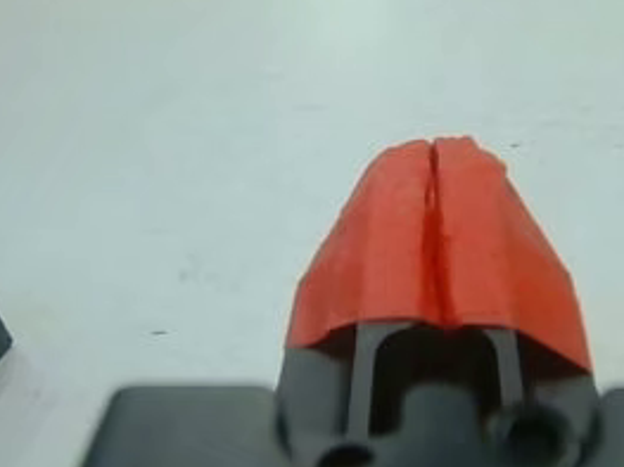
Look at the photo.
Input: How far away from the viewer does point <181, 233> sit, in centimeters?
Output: 24.0
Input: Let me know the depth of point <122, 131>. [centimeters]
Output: 30.4
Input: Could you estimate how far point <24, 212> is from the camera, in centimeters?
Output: 26.3
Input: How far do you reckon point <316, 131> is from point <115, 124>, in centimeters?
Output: 8.7
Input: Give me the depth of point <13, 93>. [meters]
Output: 0.347
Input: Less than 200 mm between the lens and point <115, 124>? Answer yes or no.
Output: No
